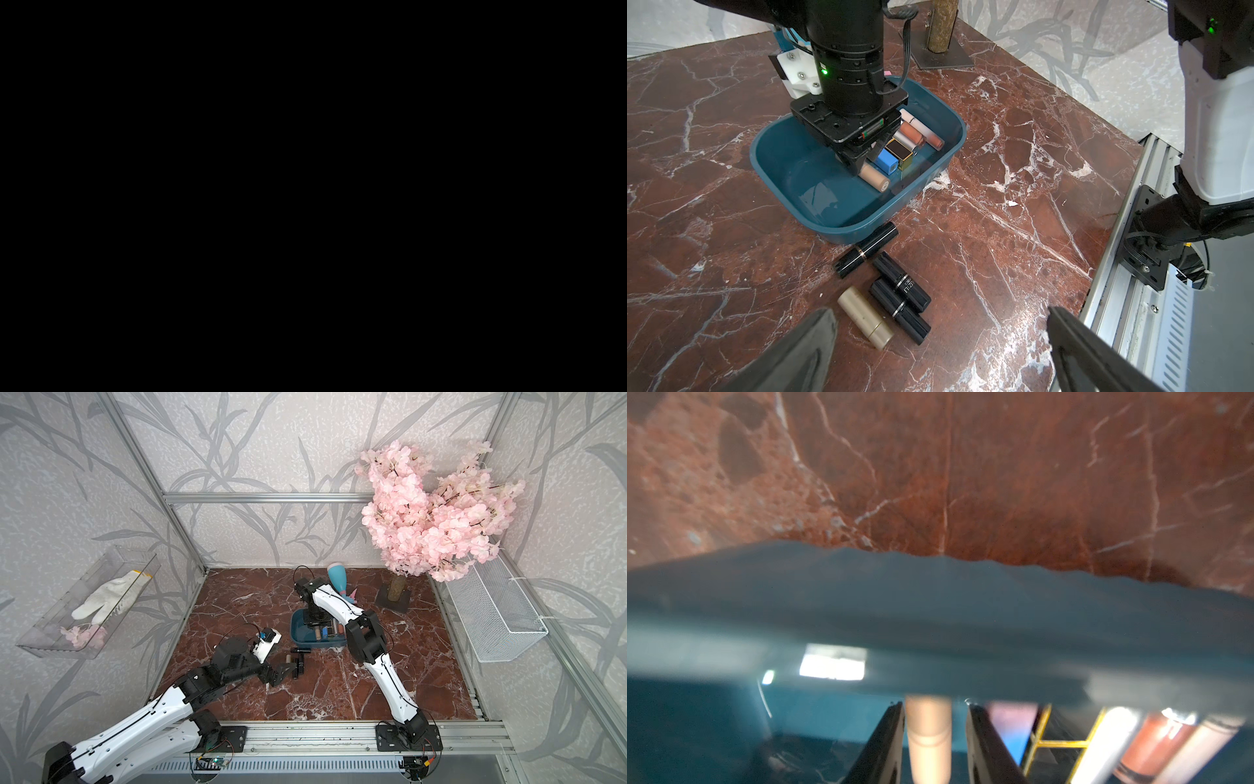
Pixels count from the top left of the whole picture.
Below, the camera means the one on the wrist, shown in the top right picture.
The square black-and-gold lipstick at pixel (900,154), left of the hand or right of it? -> Left.
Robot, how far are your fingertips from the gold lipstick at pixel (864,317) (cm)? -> 15.9 centimetres.
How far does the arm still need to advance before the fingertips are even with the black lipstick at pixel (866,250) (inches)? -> 5.4 inches.
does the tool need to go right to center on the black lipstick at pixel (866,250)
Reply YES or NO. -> NO.
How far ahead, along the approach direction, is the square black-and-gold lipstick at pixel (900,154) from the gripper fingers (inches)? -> 9.9 inches.
